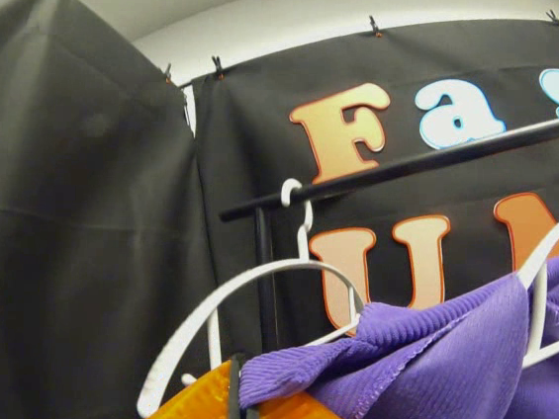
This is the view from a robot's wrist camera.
**Question:** How much distance lies between the spot at (x=445, y=152) and the spot at (x=324, y=183), point to point? Measure in meters. Round it.
**Answer:** 0.12 meters.

**Question:** Let me know how far beyond the rail at (x=453, y=154) the spot at (x=376, y=249) sits along the viewing direction. Measure in meters. Round it.
**Answer:** 0.43 meters.

**Question:** Quick one: the spot at (x=324, y=183) or the spot at (x=324, y=210), which is farther out from the camera?
**Answer:** The spot at (x=324, y=210).

**Question:** I'm trying to tell which is farther from the camera, the spot at (x=445, y=152) or the spot at (x=7, y=231).
**Answer:** The spot at (x=7, y=231).

**Question:** Okay, the spot at (x=44, y=416) versus the spot at (x=429, y=189): which one's closer to the camera?
**Answer:** The spot at (x=44, y=416).

**Question:** Estimate the real-world distance between the spot at (x=376, y=249) and the rail at (x=453, y=154). Measure in meters. Round it.
**Answer:** 0.46 meters.

**Question:** Quick check: how far is the spot at (x=7, y=231) from the spot at (x=324, y=210)? Measure in meters. Round it.
**Answer:** 0.62 meters.

